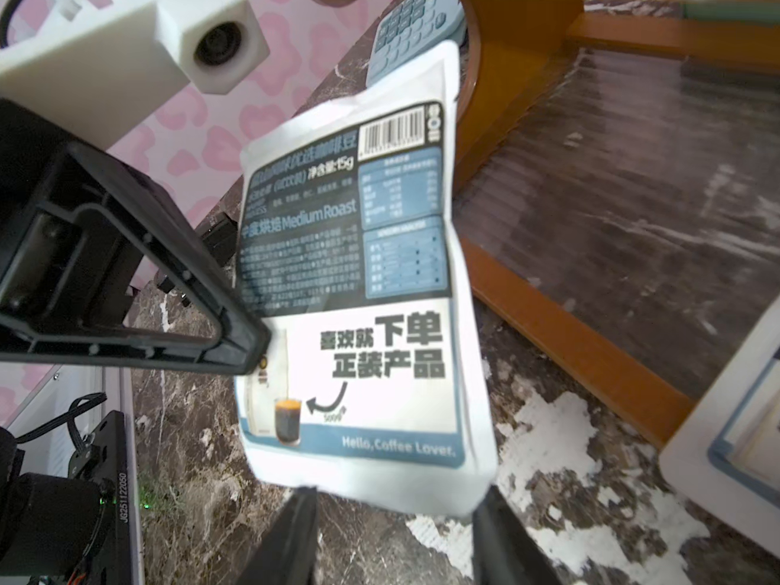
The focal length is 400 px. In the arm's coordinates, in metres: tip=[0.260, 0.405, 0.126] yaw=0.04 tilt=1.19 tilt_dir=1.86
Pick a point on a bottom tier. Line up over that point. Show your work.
Bottom tier: at (656, 210)
Going straight down, the gripper lands at: (421, 518)
Error right in the image ~ 0.098 m
Error up in the image ~ 0.137 m
Image right, in the arm's axes = (cos(yaw), sin(yaw)) = (cos(0.04), sin(0.04)) = (0.999, 0.040)
Image up, in the arm's axes = (-sin(yaw), cos(yaw)) = (-0.040, 0.999)
Move = error right * image right + error up * image up = 0.098 * (0.999, 0.040) + 0.137 * (-0.040, 0.999) = (0.092, 0.141) m
Target = tip + move = (0.260, 0.405) + (0.092, 0.141) = (0.352, 0.546) m
Distance to move = sqrt(0.092**2 + 0.141**2) = 0.168 m
Lined up before moving (within 0.02 m)? 0.168 >= 0.02, so no
